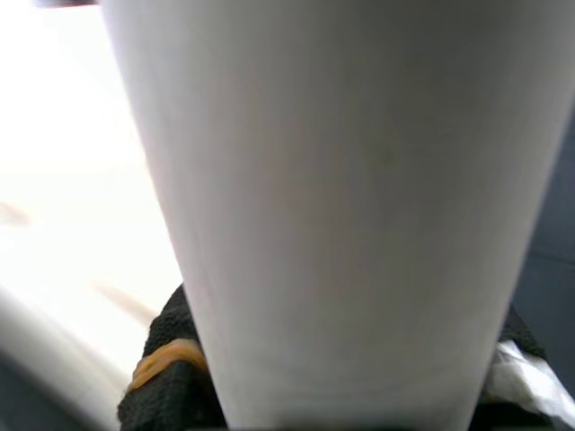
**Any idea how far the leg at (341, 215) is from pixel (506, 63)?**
about 2.5 centimeters

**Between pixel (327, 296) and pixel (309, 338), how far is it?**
about 0.9 centimeters

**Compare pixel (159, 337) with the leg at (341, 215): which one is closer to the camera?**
the leg at (341, 215)

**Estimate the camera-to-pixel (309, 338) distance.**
about 5.5 centimeters

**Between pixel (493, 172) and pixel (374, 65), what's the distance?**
about 2.1 centimeters

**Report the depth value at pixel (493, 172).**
about 4.6 centimeters

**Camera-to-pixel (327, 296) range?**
about 5.1 centimeters

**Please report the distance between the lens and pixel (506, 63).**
about 4.1 centimeters

